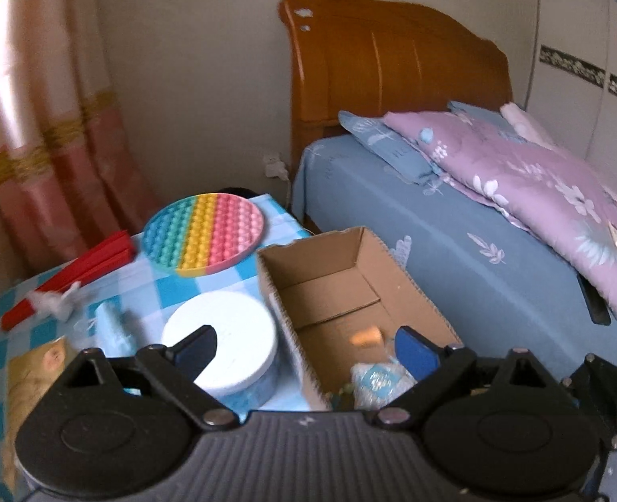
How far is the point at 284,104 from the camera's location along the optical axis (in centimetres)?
110.8

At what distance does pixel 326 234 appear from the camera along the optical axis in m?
0.332

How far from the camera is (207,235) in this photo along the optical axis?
427mm

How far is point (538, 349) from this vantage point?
17.60 inches

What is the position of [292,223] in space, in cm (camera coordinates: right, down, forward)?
(-2.6, -4.4, 47.7)

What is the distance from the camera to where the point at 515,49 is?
4.999ft

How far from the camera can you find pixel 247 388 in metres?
0.229

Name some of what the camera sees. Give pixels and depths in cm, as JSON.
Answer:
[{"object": "bed", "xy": [469, 230], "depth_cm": 67.0}, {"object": "pale blue patterned pouch", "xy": [380, 384], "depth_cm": 24.1}, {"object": "rainbow pop mat", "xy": [204, 234], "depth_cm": 43.2}, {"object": "open cardboard box", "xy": [346, 246], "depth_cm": 35.7}, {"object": "white-lidded jar", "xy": [226, 342], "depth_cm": 22.7}]

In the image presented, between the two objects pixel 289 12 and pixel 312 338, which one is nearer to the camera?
pixel 312 338

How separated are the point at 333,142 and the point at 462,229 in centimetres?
58.6

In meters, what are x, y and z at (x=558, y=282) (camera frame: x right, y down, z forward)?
(0.594, 0.069, 0.518)

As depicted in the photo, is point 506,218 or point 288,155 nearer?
point 506,218

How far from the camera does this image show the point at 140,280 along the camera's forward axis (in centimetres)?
36.8

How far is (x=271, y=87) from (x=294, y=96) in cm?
11.2

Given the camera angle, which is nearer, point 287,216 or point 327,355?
point 327,355

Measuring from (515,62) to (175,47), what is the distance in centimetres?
244.6

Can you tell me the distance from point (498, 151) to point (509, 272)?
46.3cm

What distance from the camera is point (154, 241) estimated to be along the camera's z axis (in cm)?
41.6
